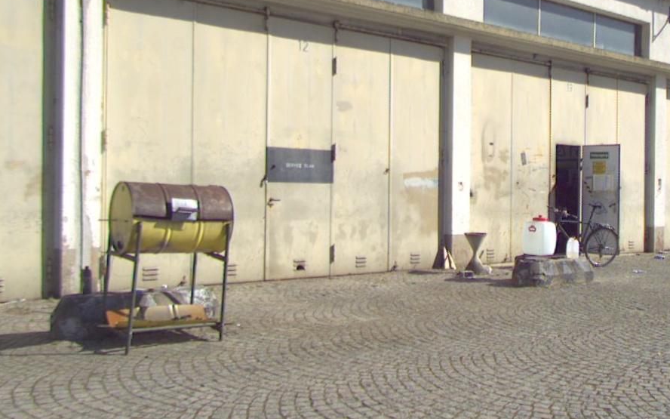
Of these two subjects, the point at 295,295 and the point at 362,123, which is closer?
the point at 295,295

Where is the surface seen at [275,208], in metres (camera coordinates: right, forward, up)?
(-0.80, 10.47, 0.01)

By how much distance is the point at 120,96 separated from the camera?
365 inches

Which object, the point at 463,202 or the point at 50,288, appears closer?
the point at 50,288

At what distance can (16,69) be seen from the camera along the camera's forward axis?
8645 mm

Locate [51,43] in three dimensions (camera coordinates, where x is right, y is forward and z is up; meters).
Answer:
(-3.20, 8.86, 1.82)

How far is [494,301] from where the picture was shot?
28.7 ft

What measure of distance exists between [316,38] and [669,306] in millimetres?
5905

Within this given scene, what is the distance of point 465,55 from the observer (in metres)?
12.2

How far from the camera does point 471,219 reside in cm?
1260

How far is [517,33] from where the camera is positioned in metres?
12.5

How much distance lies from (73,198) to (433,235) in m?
5.62

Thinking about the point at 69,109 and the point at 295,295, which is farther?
the point at 295,295

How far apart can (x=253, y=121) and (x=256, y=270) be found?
1.95m

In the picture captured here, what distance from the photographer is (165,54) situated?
377 inches

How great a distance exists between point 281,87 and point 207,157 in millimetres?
1447

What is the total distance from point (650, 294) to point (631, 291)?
0.30 metres

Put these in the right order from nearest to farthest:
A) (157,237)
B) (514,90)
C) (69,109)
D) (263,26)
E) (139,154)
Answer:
(157,237) < (69,109) < (139,154) < (263,26) < (514,90)

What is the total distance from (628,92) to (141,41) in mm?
10227

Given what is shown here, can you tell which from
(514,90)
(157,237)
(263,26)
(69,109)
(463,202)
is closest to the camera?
(157,237)

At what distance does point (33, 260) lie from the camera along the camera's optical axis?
881cm

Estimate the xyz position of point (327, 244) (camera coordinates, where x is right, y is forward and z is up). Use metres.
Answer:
(-0.09, 10.99, -0.49)

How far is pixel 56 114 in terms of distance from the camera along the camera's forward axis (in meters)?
8.88
